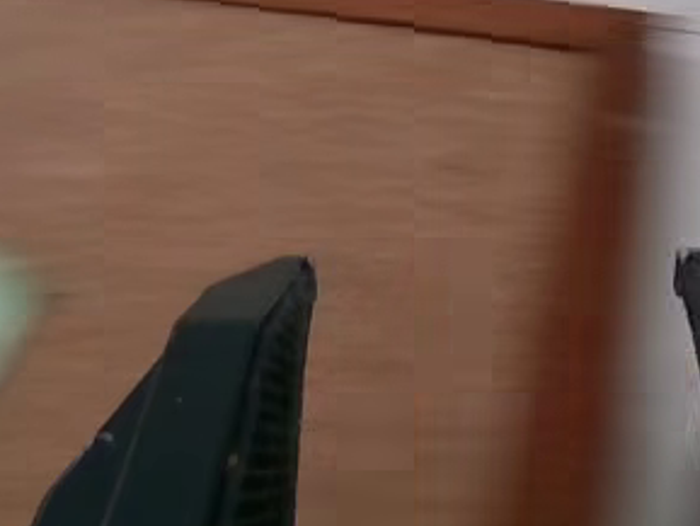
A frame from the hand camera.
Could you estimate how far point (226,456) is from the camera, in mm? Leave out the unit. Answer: 68
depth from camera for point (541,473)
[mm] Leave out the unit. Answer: 144
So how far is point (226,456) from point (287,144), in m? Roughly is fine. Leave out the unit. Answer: 0.14
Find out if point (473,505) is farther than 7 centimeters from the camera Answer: yes
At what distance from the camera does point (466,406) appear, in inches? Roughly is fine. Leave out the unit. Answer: 6
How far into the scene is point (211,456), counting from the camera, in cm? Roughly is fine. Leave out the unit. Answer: 7
